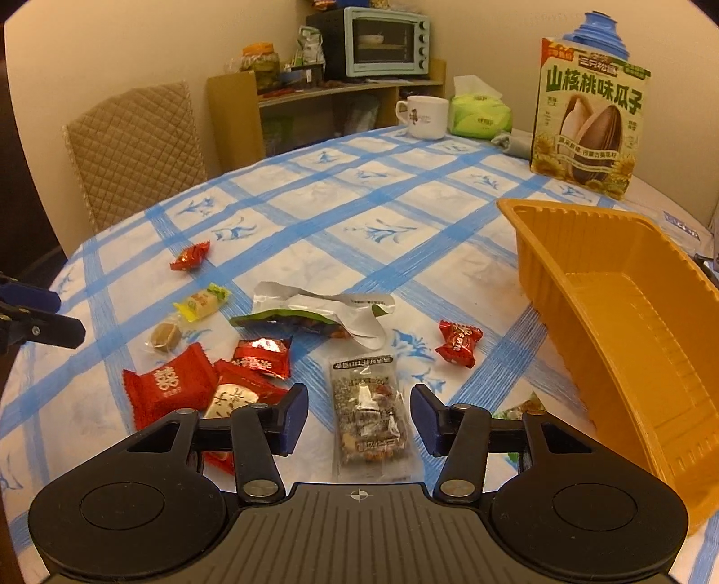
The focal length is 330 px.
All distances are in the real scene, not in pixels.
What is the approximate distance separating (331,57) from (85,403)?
4.350 feet

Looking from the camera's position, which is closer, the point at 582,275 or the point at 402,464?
the point at 402,464

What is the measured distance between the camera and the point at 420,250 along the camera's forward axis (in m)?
0.319

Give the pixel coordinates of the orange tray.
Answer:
(629, 324)

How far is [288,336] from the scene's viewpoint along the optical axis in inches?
9.50

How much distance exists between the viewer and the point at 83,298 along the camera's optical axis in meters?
0.287

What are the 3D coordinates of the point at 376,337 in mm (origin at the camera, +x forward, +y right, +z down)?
(216, 12, 17)

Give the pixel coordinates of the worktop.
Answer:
(315, 216)

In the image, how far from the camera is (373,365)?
0.652 ft

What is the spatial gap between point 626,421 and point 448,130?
2.321 ft

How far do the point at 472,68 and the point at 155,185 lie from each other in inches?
51.34

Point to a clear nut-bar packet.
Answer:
(371, 418)

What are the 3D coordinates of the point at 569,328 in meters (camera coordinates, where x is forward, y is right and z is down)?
(0.193, 0.140, 0.012)

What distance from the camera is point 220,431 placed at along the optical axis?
0.082 metres

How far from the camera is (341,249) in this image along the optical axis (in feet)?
1.051

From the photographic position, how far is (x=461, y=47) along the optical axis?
105.2 cm

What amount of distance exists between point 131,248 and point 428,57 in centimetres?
143.6

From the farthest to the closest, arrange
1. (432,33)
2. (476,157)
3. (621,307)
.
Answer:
(432,33) > (476,157) > (621,307)

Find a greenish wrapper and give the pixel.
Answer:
[524, 407]

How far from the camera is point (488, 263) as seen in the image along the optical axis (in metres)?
0.303

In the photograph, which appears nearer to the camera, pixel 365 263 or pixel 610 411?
pixel 610 411
